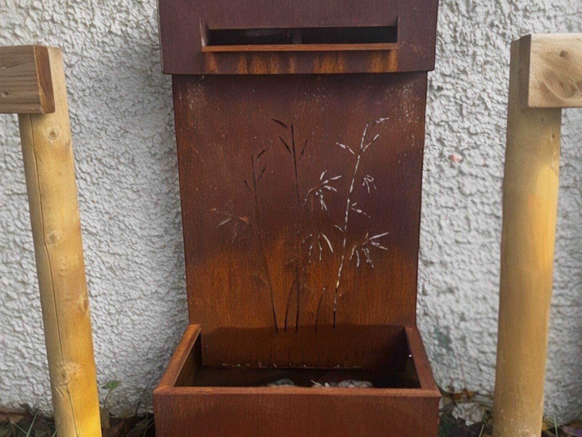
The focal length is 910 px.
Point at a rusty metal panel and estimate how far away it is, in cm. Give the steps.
Location: (298, 209)
Endpoints: (273, 361), (320, 75)
Apparent span = √((320 − 273)² + (361 − 75)²) = 290 px
Actual span ≈ 54.7 cm
Depth = focal length × actual span ÷ apparent span = 910 × 54.7 ÷ 290 = 171.6 cm
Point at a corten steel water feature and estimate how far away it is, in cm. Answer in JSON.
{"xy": [298, 264], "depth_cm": 173.0}
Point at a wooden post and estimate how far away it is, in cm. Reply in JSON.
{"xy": [522, 295], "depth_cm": 142.2}
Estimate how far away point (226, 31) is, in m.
1.650
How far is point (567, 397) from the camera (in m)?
1.850
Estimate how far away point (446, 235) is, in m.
1.797
